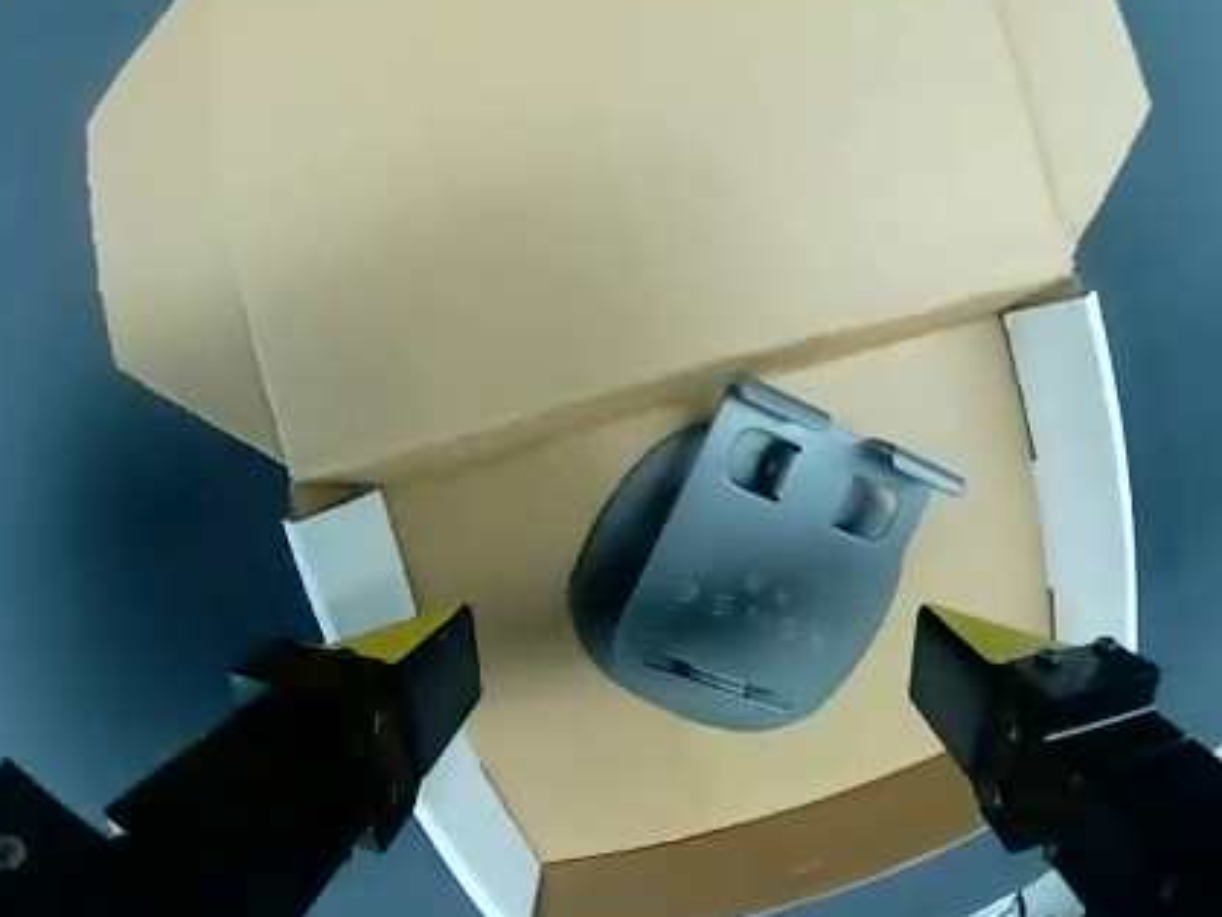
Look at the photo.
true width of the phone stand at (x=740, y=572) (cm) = 7.9
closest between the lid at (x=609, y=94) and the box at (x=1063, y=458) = lid
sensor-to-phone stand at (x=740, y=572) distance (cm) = 14.5
